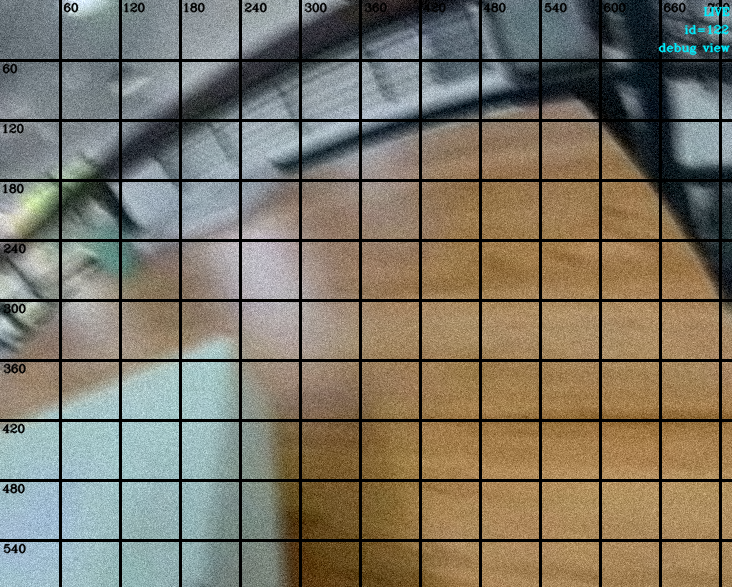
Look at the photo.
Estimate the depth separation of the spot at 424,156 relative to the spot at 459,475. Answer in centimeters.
40.3 cm
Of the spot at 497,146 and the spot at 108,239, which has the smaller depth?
the spot at 497,146
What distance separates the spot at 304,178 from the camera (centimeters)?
70.6 cm
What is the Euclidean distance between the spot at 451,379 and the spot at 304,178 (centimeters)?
55.8 cm
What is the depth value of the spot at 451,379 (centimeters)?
22.2 cm
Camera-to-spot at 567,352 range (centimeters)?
21.7 cm
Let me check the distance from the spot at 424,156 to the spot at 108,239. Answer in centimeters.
51.6 cm
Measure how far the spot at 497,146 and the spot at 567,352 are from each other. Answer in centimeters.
37.2 cm
